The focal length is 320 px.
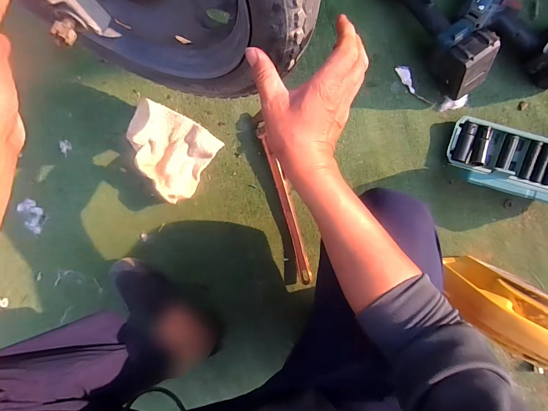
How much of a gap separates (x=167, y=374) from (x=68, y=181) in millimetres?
459

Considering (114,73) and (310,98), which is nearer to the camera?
(310,98)

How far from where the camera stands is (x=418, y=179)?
653 millimetres

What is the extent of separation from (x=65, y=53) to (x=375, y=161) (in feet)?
2.184

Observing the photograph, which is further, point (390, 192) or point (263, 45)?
point (390, 192)

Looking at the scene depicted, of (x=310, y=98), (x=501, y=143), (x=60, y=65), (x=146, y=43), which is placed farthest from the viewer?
(x=60, y=65)

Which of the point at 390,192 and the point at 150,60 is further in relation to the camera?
the point at 150,60

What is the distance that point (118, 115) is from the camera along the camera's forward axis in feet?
2.289

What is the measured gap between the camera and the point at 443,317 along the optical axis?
12.14 inches

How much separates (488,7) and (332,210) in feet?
1.894

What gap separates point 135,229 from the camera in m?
0.709

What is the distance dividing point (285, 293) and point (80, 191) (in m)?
0.498

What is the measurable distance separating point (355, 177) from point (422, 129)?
17.4 centimetres

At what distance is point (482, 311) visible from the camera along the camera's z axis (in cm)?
46.4

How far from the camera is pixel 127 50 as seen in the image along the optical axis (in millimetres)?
499

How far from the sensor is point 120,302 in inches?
28.17

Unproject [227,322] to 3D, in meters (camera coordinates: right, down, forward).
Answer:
(-0.099, 0.261, 0.723)

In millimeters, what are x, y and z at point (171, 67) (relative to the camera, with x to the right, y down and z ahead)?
(-150, -205, 491)

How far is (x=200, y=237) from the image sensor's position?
2.279 ft

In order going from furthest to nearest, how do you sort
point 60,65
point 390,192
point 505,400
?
1. point 60,65
2. point 390,192
3. point 505,400

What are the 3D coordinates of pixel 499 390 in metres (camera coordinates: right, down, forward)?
(0.182, 0.149, 0.240)

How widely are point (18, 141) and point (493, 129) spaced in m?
0.750

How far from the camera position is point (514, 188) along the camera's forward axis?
1.731ft
